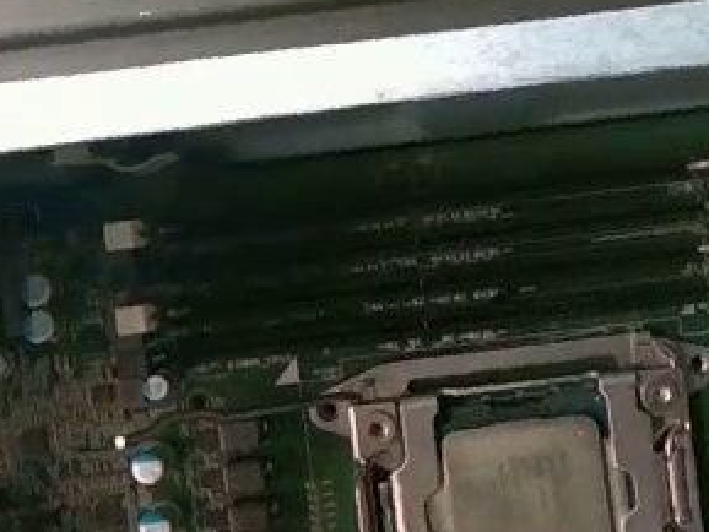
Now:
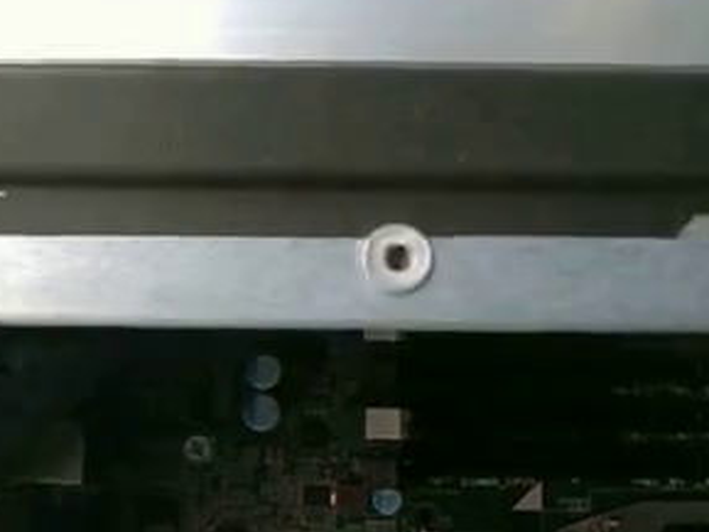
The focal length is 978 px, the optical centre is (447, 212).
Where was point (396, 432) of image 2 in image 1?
[142, 326]
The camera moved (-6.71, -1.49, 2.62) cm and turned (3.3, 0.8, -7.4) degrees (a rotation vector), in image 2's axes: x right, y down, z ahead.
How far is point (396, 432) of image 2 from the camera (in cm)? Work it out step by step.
Match in image 1: (142, 326)
Lens distortion: small
Corrected for the turn = (142, 326) rotated by (-3.3, -0.8, 7.4) degrees = (109, 342)
Shift in x = 109 − 396 = -287 px
Pixels from centre = 109 − 447 = -338 px
Depth = (focal length × move right − pixels from centre × move ahead) ÷ shift = (978 × (-6.71) − (-338) × 2.62) ÷ (-287) = (-6562.38 − (-885.56)) ÷ (-287) = -5676.82 ÷ (-287) = 19.8 cm
